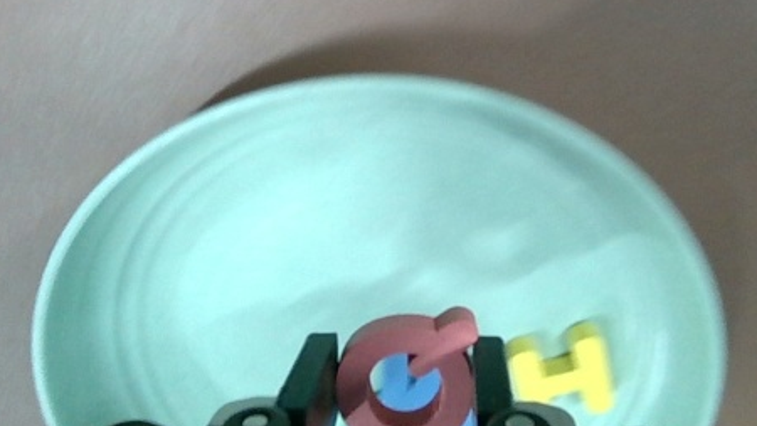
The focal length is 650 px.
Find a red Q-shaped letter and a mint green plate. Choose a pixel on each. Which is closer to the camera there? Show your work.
Red Q-shaped letter: at (433, 340), depth ≈ 14.3 cm
Mint green plate: at (332, 204), depth ≈ 19.3 cm
Compare the depths: 14.3 < 19.3
Answer: red Q-shaped letter
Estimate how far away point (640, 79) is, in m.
0.184
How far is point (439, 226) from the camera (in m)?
0.197
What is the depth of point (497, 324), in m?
0.210
